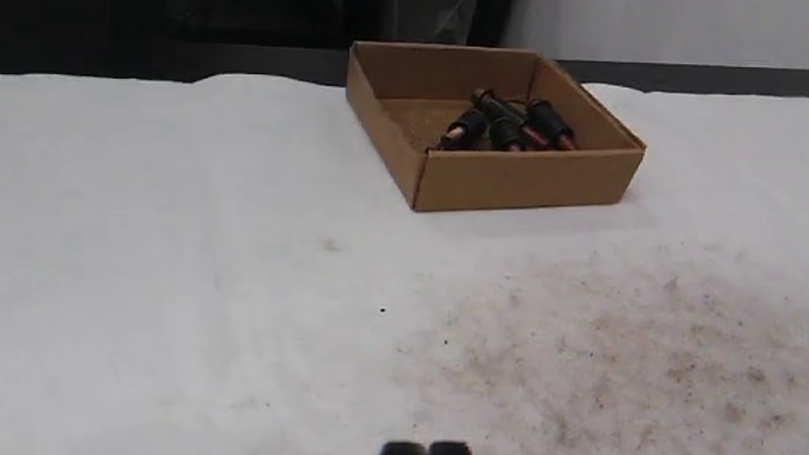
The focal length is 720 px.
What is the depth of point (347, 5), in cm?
222.7
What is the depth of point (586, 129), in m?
0.512
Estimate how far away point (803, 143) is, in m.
0.629
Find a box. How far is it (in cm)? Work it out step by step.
Pixel: (524, 180)
Edges: (363, 125), (635, 135)
Span in pixels = √((635 − 363)² + (135 − 125)²) = 272 px
True span ≈ 18.0 cm
Distance = focal length × true span ÷ span in pixels = 720 × 18.0 ÷ 272 = 47.6 cm
